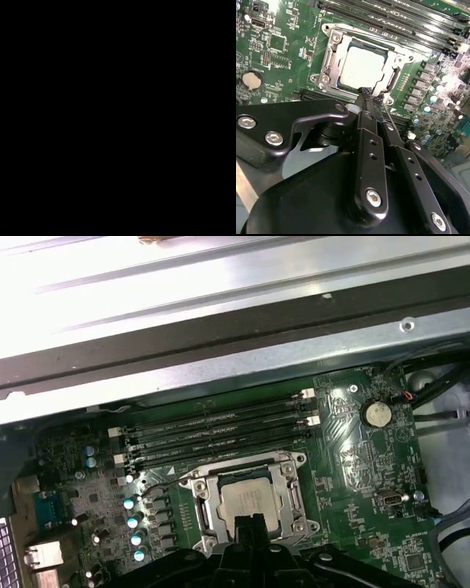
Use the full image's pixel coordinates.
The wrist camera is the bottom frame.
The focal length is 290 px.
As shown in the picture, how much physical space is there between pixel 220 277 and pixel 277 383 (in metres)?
0.110

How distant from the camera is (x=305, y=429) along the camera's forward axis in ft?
0.736

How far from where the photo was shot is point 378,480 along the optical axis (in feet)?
0.760

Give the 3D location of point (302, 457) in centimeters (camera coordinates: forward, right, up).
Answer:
(23.2, 5.5, -3.3)

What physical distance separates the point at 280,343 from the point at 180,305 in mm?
202

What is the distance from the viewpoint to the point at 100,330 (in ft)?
0.849

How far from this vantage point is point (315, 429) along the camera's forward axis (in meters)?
0.230

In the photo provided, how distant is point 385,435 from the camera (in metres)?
0.232

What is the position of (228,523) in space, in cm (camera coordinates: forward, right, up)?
(22.3, -0.4, -8.4)

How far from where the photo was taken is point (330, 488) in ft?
0.760

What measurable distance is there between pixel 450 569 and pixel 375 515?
2.66 inches

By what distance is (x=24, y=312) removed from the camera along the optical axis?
0.256 metres

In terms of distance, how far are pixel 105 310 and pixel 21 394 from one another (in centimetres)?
20.1

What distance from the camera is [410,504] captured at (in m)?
0.231

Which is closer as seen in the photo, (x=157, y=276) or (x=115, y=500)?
(x=115, y=500)

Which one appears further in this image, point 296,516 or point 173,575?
point 296,516

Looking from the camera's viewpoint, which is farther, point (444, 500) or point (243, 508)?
point (444, 500)

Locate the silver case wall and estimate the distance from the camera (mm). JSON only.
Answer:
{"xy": [184, 280], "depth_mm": 257}
